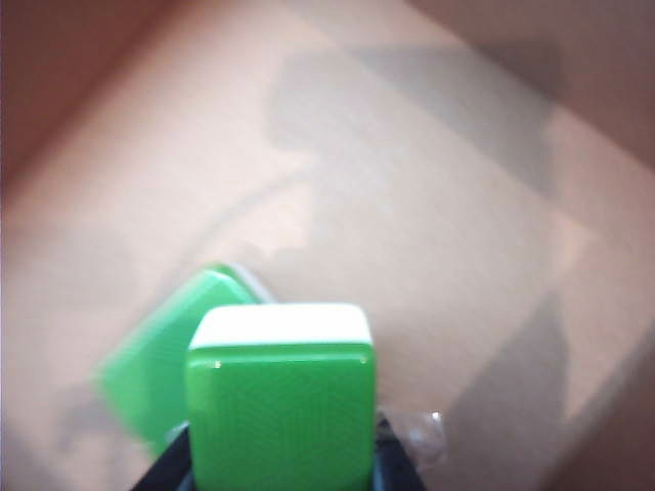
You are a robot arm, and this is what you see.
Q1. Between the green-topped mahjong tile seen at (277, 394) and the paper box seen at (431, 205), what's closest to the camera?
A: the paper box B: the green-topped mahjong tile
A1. B: the green-topped mahjong tile

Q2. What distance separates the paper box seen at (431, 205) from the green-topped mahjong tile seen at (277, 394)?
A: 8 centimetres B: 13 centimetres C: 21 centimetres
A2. A: 8 centimetres

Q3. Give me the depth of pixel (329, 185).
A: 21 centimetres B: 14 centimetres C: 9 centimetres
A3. B: 14 centimetres

